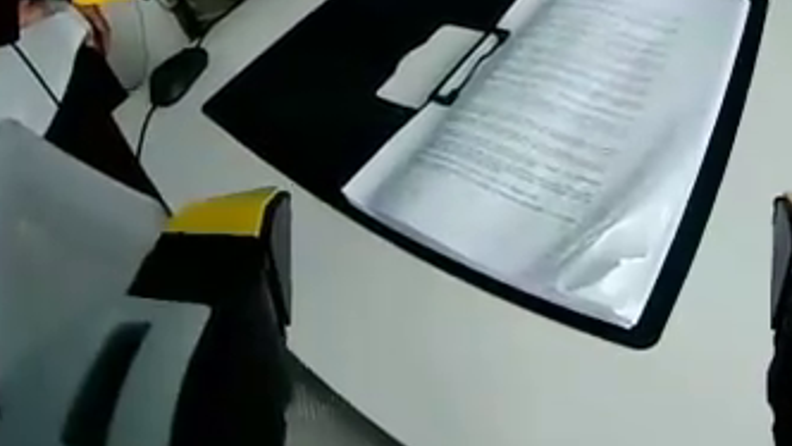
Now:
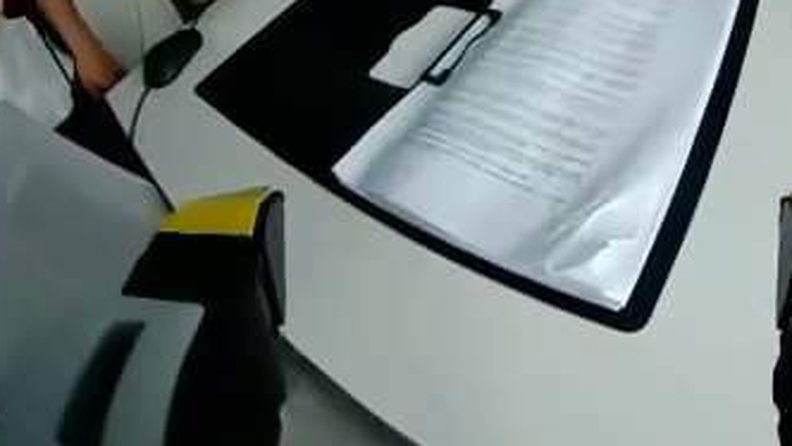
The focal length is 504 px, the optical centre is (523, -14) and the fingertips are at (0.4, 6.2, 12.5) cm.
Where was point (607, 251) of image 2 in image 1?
[618, 270]
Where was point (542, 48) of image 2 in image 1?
[550, 68]
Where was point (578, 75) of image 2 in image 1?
[586, 94]
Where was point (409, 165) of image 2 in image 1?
[418, 186]
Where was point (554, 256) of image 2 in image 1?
[565, 275]
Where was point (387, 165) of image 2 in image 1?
[396, 186]
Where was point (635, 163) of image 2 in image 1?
[644, 182]
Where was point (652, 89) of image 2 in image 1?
[660, 107]
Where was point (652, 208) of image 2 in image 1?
[662, 227]
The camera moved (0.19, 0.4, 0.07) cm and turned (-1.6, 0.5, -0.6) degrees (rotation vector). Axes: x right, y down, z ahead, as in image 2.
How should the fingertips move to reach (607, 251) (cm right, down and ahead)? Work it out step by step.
In image 1: (618, 270)
Lens distortion: too large to triangulate
Estimated depth ≈ 23.3 cm
Right of the camera ≈ 4.3 cm
Down from the camera ≈ 13.7 cm
Offset = (right, down, depth) − fingertips = (4.3, 13.7, 23.3) − (0.4, 6.2, 12.5) = (3.9, 7.5, 10.8) cm
Between the fingers? no
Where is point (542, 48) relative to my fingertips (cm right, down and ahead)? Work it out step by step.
In image 1: (550, 68)
Lens distortion: small
With the camera's turn undone = (550, 68) rotated by (1.6, -0.5, 0.6) degrees = (545, 54)
Parallax in y = 54 − 48 = 6 px, too small to triangulate
Estimated depth ≈ 38.5 cm
Right of the camera = (x − centre x) × depth ÷ focal length = (542 − 523) × 38.5 ÷ 504 = 1.5 cm
Down from the camera = (y − centre y) × depth ÷ focal length = (48 − (-14)) × 38.5 ÷ 504 = 4.7 cm
Offset = (right, down, depth) − fingertips = (1.5, 4.7, 38.5) − (0.4, 6.2, 12.5) = (1.1, -1.5, 26.0) cm
Between the fingers? no
